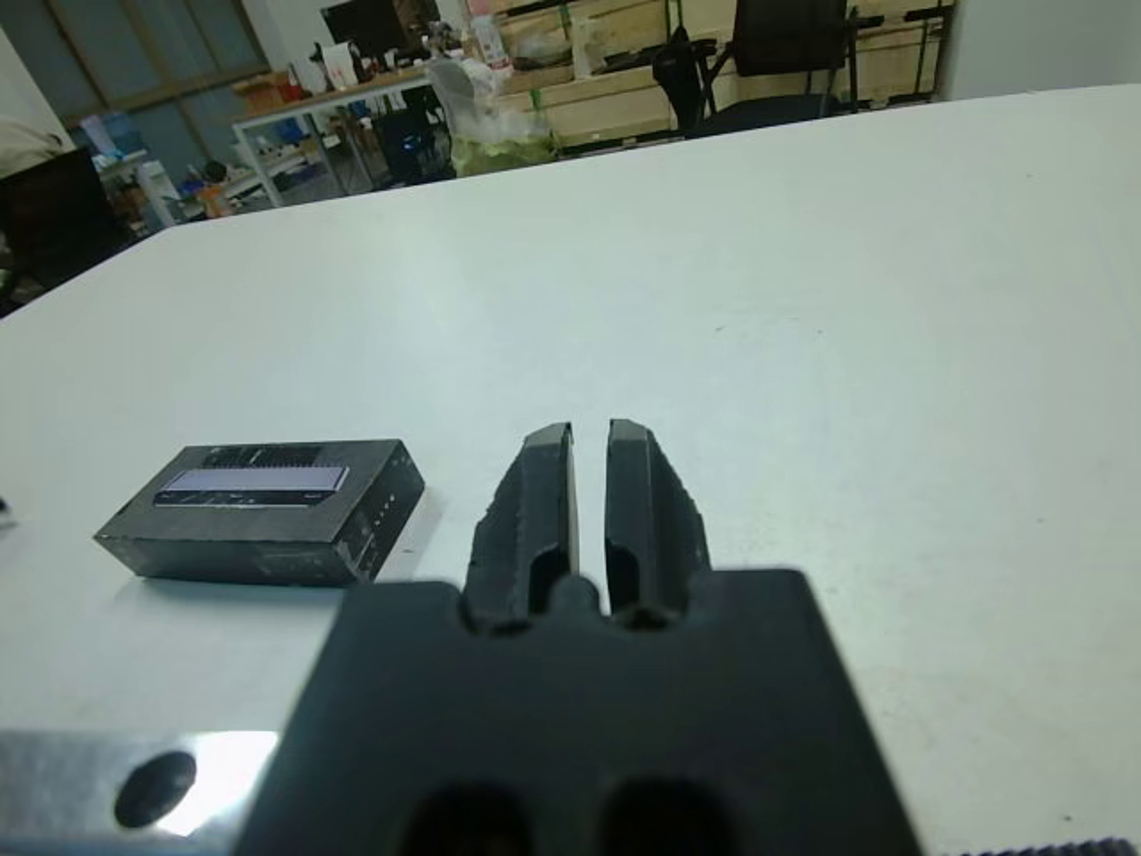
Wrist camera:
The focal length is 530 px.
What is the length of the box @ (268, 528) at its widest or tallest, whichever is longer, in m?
Around 0.124 m long.

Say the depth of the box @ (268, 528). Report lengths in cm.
About 18.9 cm.

